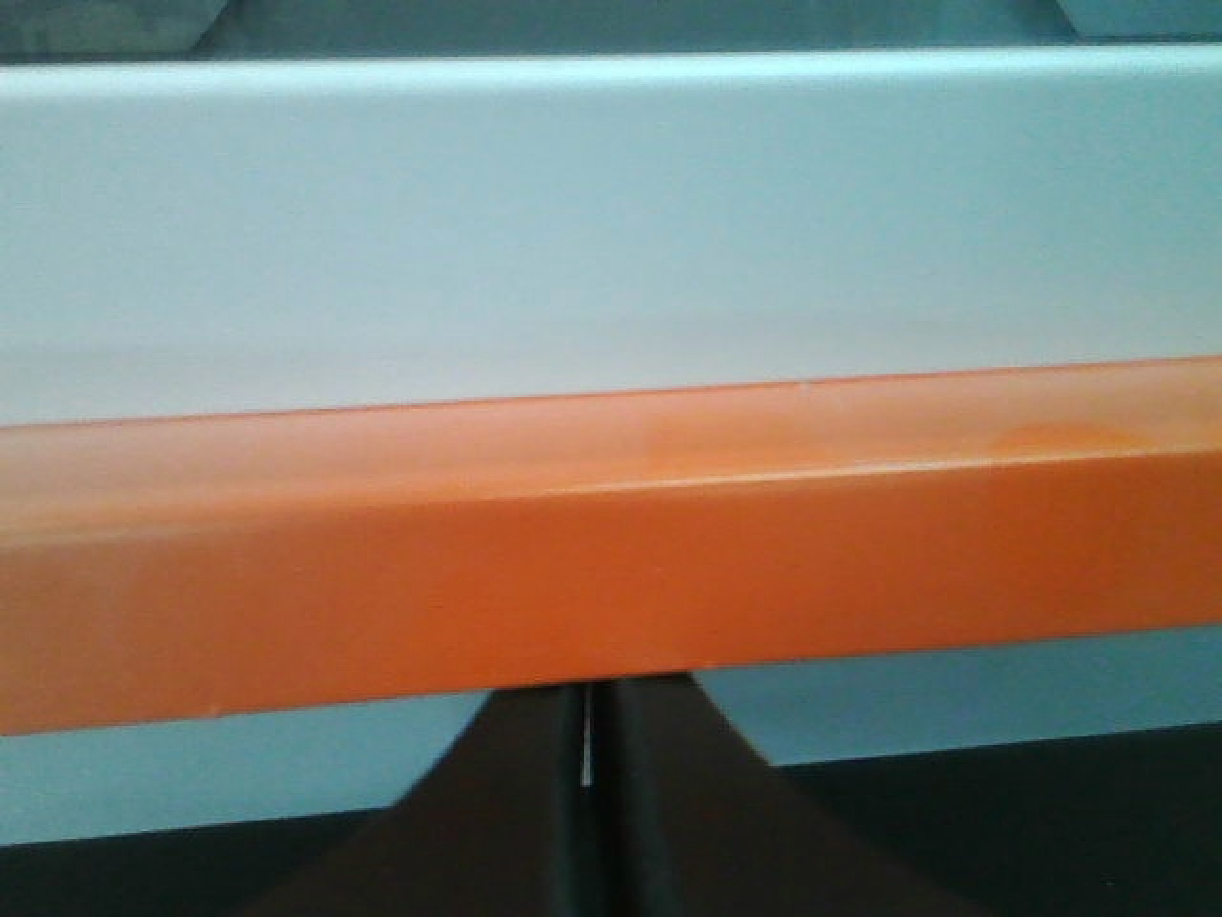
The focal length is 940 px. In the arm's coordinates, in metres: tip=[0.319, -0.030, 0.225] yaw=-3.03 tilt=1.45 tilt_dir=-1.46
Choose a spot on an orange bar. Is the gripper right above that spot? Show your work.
Orange bar: pixel (611, 554)
Spot straight below the gripper: (591, 651)
Offset right in the picture ≈ 0.002 m
Offset up in the picture ≈ -0.020 m, ignoring height (the point only appears above the landing spot because of the viewpoint)
Picture right, in the arm's axes = (cos(yaw), sin(yaw)) = (cos(-3.03), sin(-3.03)) = (-0.994, -0.111)
Picture up, in the arm's axes = (-sin(yaw), cos(yaw)) = (0.111, -0.994)
Move = offset right × picture right + offset up × picture up = 0.002 × (-0.994, -0.111) + (-0.020) × (0.111, -0.994) = (-0.004, 0.020) m
New position = tip + move = (0.319, -0.030) + (-0.004, 0.020) = (0.315, -0.010) m
Length of the move = √((-0.004)² + 0.020²) = 0.02040 m
Lined up (within 0.02 m)? 0.02040 ≥ 0.02, so no
